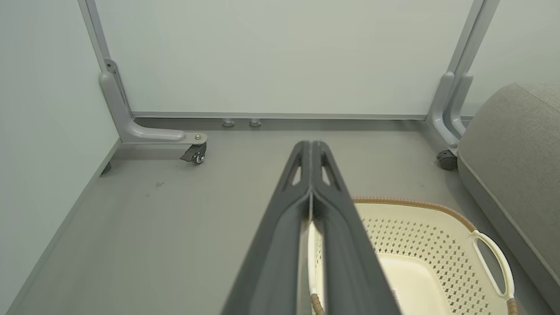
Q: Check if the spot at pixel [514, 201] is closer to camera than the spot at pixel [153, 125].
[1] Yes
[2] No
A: 1
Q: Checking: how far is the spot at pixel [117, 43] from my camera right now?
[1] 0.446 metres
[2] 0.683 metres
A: 2
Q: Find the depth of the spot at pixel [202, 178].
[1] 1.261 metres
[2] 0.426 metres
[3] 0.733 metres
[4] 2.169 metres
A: 3
